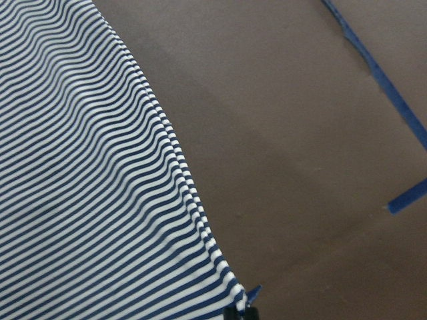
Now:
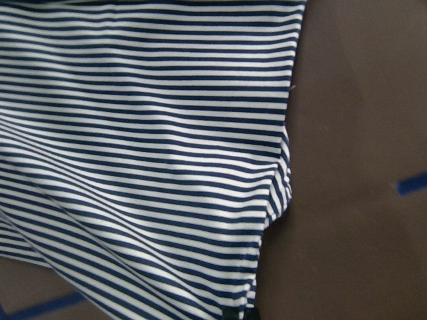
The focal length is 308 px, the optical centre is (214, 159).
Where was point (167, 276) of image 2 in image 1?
out of view
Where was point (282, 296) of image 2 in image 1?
out of view
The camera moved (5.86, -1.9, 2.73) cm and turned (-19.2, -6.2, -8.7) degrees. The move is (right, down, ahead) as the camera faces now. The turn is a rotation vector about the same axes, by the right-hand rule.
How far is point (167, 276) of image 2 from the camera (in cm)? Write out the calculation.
In image 1: out of view, so can't triangulate
Depth: about 19.3 cm
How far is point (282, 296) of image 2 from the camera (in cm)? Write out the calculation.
In image 1: out of view, so can't triangulate
Depth: about 23.4 cm
